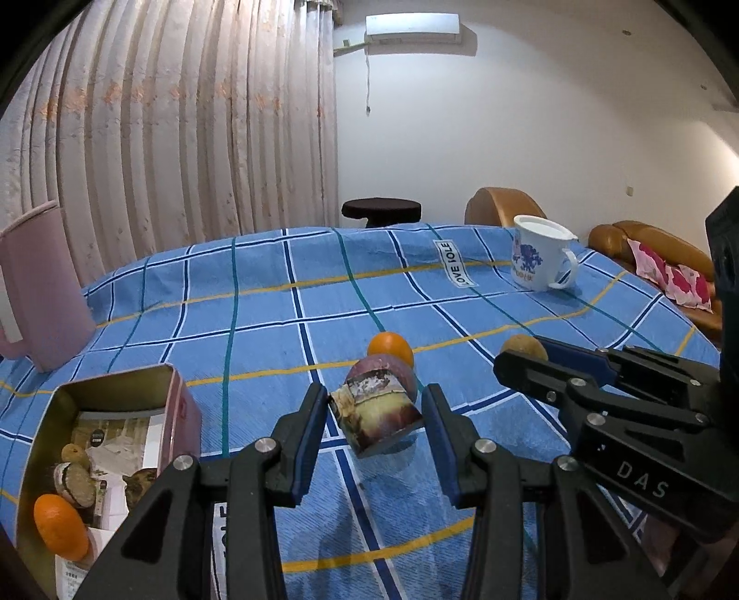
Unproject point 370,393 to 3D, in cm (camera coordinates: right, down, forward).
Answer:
(-0.1, 2.9, 10.9)

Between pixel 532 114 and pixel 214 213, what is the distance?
258.5 cm

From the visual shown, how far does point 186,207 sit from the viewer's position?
1.01 metres

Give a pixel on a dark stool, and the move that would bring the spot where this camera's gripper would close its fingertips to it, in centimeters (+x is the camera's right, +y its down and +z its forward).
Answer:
(381, 210), offset (6.9, -81.4, 182.4)

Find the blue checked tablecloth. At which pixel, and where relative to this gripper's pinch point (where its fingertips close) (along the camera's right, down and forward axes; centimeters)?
[259, 305], offset (-13.7, -5.1, 19.7)

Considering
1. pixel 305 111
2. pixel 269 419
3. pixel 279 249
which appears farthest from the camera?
pixel 305 111

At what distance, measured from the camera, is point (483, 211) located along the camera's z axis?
1.45m

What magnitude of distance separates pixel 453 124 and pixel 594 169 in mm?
1427

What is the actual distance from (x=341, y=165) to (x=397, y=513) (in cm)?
271.2

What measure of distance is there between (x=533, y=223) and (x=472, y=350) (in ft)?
0.90

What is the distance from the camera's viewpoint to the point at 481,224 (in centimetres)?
154.1

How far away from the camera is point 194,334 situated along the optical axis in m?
0.28

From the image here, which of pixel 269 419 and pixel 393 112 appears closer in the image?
pixel 269 419

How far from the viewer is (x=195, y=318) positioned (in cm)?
30.2

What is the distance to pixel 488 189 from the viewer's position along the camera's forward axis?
1374mm

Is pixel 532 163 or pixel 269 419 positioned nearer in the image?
pixel 269 419

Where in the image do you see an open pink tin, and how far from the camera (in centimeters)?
[178,416], 14.1 centimeters

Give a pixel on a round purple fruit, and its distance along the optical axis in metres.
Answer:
(406, 372), 0.172 metres

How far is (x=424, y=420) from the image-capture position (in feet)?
0.36

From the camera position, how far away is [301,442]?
0.264 ft

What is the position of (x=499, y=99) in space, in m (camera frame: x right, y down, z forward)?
(1.096, -1.886, 1.717)
